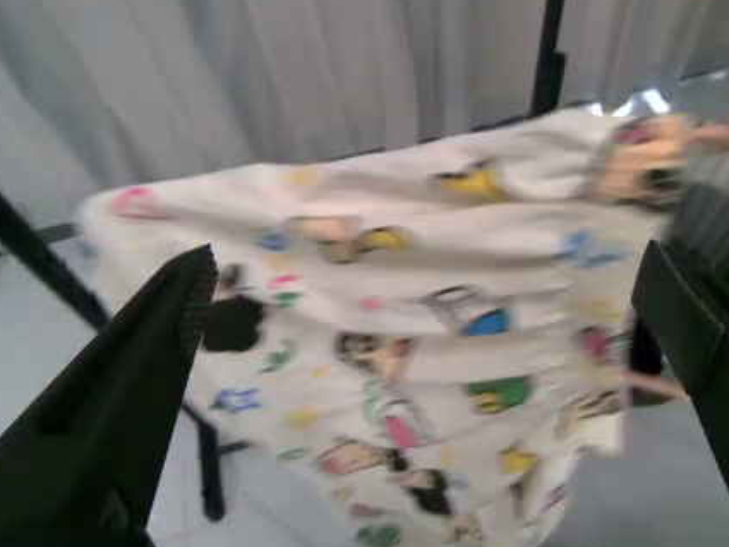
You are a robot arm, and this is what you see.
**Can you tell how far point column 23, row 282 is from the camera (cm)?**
Close to 156.6 cm.

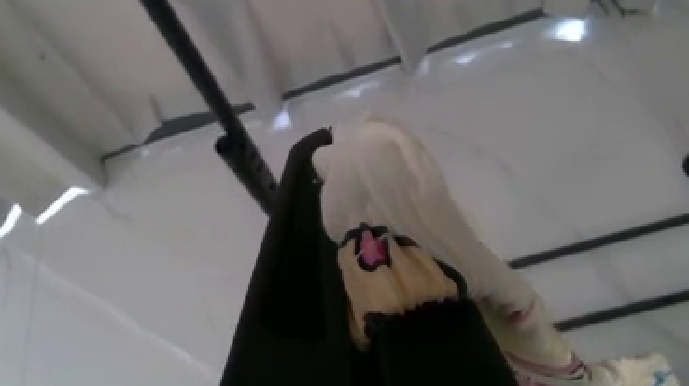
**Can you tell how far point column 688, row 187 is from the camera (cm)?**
Close to 127.5 cm.

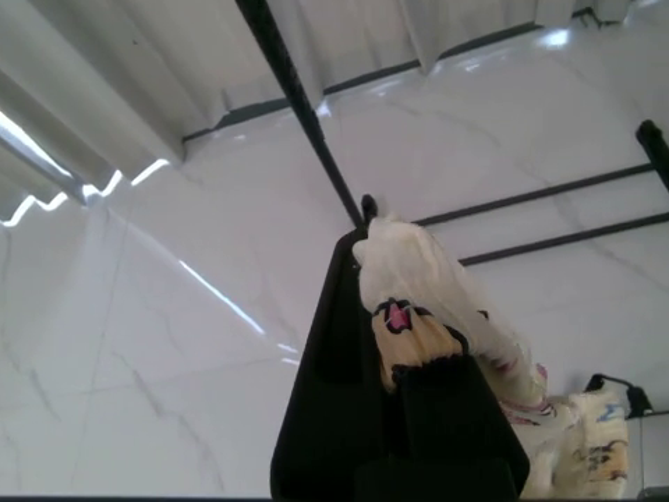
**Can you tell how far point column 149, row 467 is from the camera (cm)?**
Close to 109.0 cm.

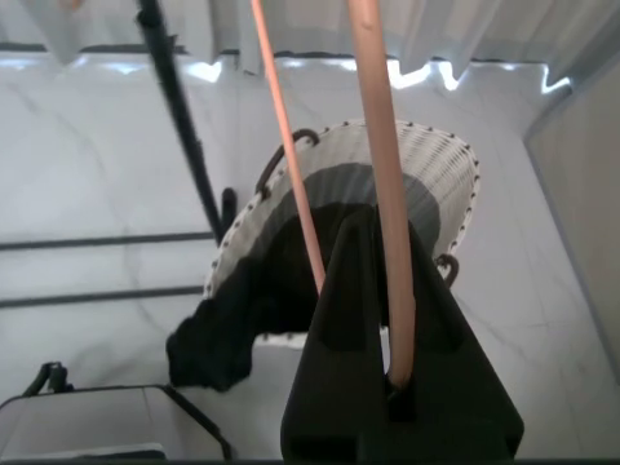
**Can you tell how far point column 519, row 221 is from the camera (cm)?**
Close to 120.1 cm.

